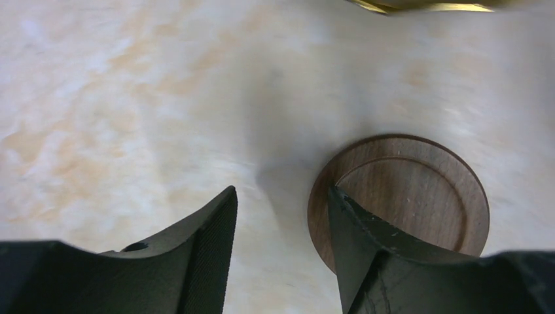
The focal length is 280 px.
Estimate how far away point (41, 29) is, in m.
0.182
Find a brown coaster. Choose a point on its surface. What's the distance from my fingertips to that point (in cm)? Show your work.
Where the fingertips would meet: at (282, 193), depth ≈ 14.9 cm
Brown coaster: at (407, 179), depth ≈ 14.5 cm
Forward = object depth − fingertip depth = 14.5 − 14.9 = -0.4 cm
Right of the fingertips ≈ 6.4 cm
Down from the fingertips ≈ -0.8 cm
Distance = √(forward² + right² + down²) = √((-0.4)² + 6.4² + (-0.8)²) = 6.5 cm
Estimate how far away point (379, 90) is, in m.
0.144
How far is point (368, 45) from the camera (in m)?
0.141
